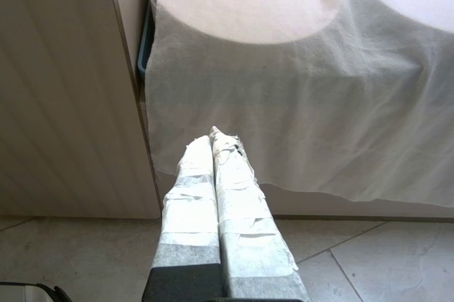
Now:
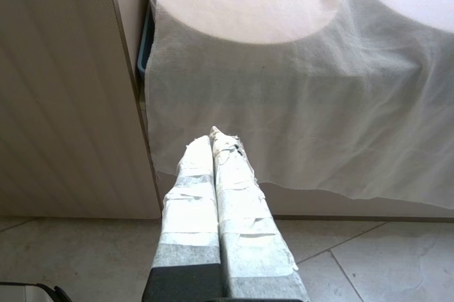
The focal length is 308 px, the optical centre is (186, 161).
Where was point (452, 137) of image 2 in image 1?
[453, 137]
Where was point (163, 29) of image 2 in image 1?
[163, 28]
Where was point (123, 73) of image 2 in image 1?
[123, 73]
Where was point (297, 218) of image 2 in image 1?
[297, 218]
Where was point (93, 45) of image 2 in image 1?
[93, 45]
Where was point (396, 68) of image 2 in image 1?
[397, 68]
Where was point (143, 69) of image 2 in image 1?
[143, 69]
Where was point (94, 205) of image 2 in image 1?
[94, 205]
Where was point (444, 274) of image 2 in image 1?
[444, 274]
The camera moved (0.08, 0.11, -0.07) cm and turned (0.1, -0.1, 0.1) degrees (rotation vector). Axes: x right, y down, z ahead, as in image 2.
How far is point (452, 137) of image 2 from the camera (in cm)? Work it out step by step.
Match in image 1: (453, 137)
Lens distortion: too large to triangulate
Depth ≈ 41.3 cm
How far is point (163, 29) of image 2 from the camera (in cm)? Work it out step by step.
Match in image 1: (163, 28)
Lens distortion: small
With the camera's turn undone = (163, 28) rotated by (-0.1, 0.1, -0.1) degrees = (163, 29)
Disparity in x = 163 - 163 = 0 px, too small to triangulate
Depth ≈ 34.3 cm
